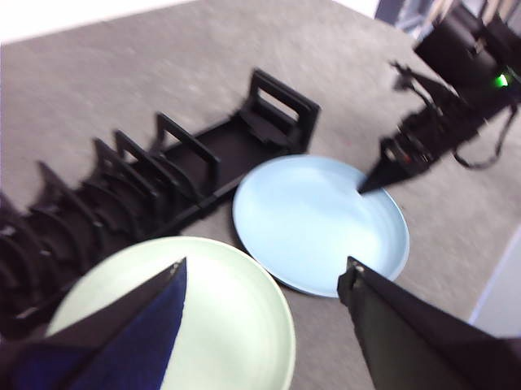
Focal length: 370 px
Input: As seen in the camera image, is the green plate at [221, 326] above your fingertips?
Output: No
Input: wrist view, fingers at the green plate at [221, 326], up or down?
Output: Down
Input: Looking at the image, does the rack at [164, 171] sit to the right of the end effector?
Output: No
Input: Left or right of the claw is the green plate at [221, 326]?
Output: Left
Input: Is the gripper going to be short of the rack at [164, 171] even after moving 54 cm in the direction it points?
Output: No
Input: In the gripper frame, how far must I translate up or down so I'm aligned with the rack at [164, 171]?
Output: 3.7 cm down
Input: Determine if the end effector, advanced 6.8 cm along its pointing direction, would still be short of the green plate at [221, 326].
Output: Yes
